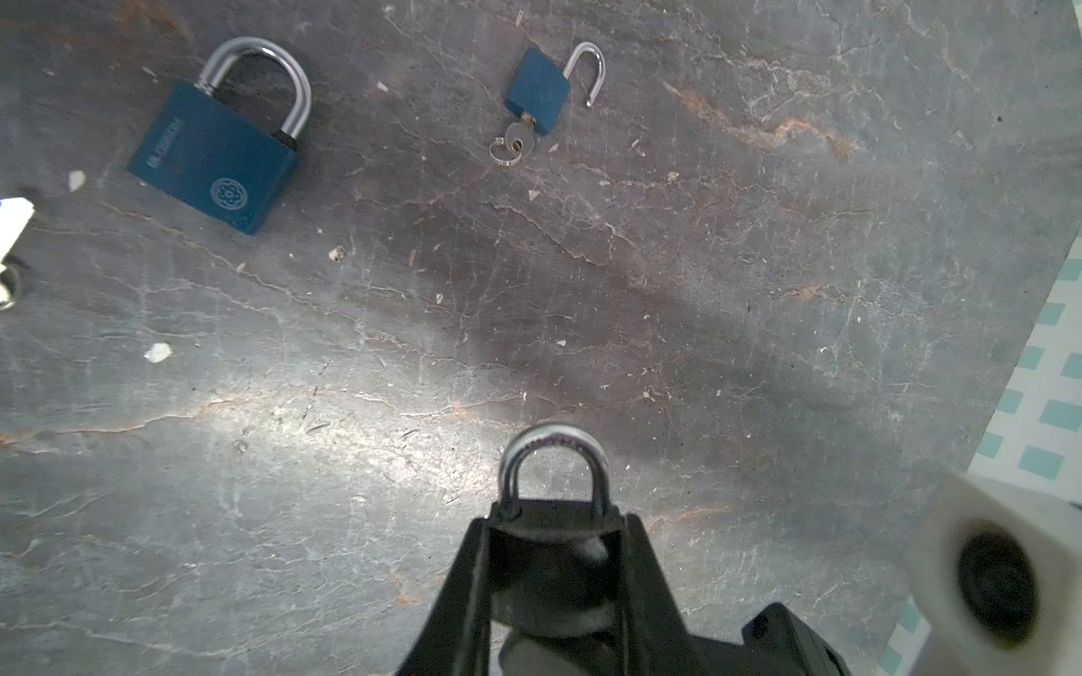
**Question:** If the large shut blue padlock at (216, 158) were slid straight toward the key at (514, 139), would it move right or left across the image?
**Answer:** right

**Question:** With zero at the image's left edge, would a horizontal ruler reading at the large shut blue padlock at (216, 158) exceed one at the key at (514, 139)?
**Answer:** no

